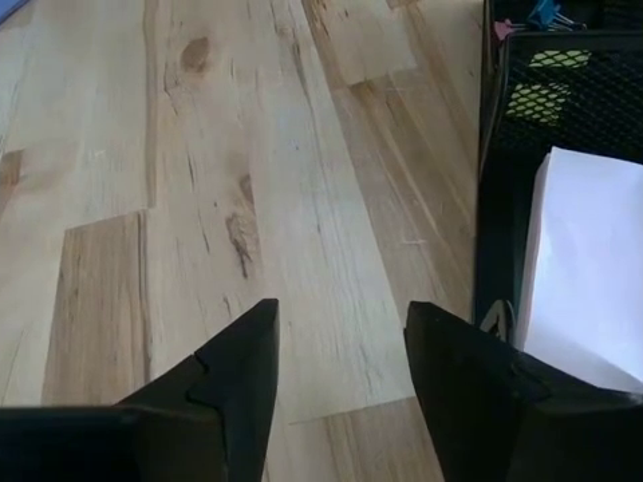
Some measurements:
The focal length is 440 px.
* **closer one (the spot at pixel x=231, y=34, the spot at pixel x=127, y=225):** the spot at pixel x=127, y=225
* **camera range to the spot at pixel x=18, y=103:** 24.8 cm
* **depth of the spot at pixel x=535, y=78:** 13.5 cm
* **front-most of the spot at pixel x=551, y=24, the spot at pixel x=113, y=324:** the spot at pixel x=113, y=324
